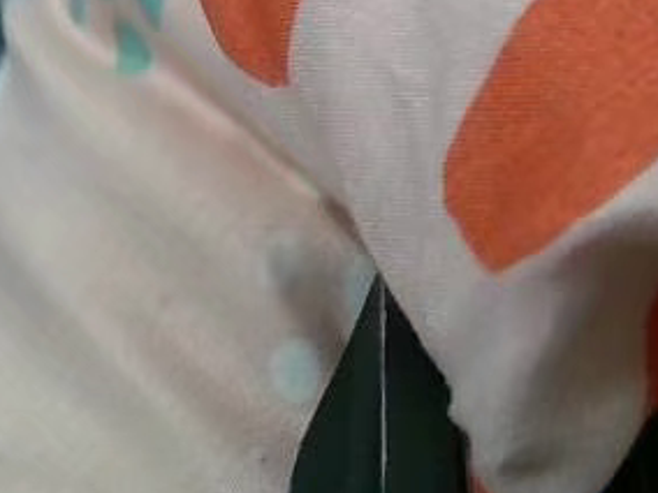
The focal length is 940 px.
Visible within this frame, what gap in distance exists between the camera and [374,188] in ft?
0.239

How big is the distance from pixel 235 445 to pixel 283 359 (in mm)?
11

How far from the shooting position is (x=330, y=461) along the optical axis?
76 millimetres

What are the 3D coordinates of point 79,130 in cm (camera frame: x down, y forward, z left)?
(-1.6, 12.9, 3.4)

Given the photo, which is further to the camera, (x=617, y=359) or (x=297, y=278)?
(x=297, y=278)

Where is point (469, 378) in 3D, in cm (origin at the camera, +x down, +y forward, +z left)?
(0.9, 6.8, -1.0)

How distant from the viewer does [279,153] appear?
0.109m

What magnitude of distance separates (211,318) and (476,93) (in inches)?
2.27

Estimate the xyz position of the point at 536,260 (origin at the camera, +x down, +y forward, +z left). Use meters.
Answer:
(0.001, 0.060, -0.013)

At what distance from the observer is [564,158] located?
0.196ft

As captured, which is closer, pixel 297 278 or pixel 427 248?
pixel 427 248

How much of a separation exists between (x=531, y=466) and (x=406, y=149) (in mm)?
24

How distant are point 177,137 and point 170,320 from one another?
0.90 inches

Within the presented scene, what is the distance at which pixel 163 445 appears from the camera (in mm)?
111

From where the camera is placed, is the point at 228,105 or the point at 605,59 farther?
the point at 228,105

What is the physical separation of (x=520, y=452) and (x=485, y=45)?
0.029m

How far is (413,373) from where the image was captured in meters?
0.076

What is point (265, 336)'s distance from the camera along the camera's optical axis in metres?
0.108

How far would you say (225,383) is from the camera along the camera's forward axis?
0.359 ft

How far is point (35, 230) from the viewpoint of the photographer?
128mm
